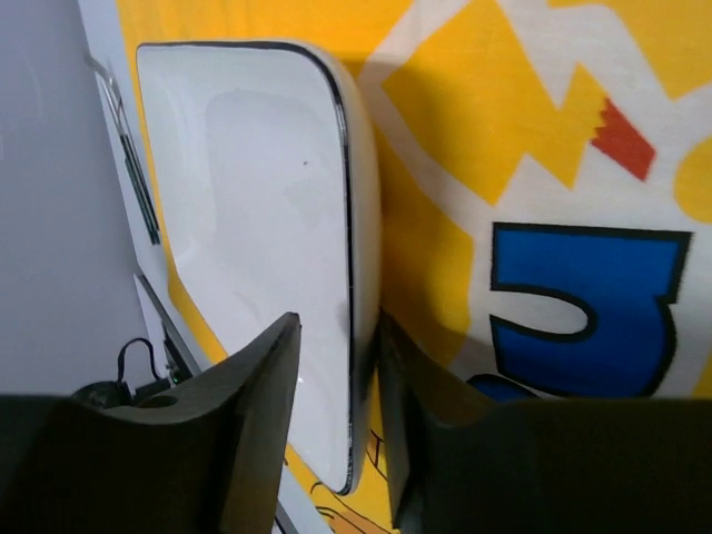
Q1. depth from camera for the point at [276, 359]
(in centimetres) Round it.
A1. around 10 centimetres

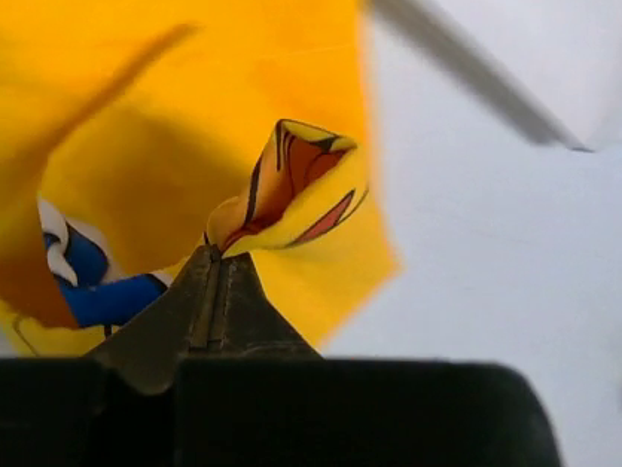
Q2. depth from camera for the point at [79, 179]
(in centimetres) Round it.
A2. around 21 centimetres

